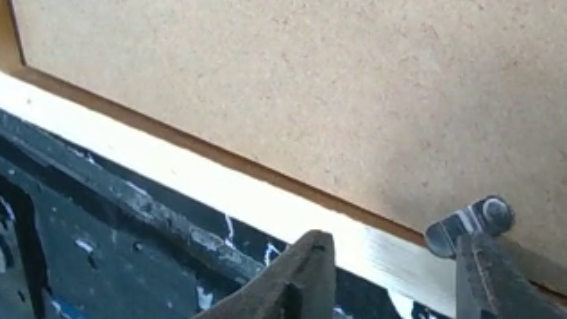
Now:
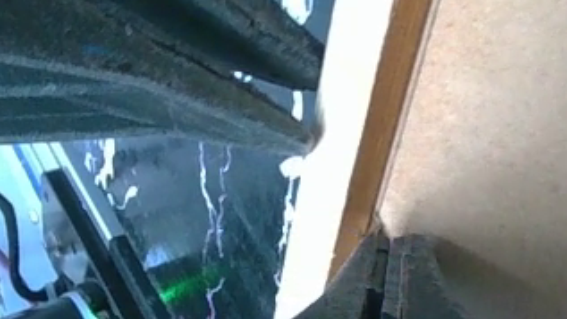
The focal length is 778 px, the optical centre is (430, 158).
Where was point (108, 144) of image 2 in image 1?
out of view
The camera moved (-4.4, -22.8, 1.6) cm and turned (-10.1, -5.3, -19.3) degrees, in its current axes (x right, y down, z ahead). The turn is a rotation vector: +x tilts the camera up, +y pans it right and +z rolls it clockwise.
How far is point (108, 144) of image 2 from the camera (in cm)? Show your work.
In image 1: out of view, so can't triangulate
Estimated depth ≈ 32.7 cm
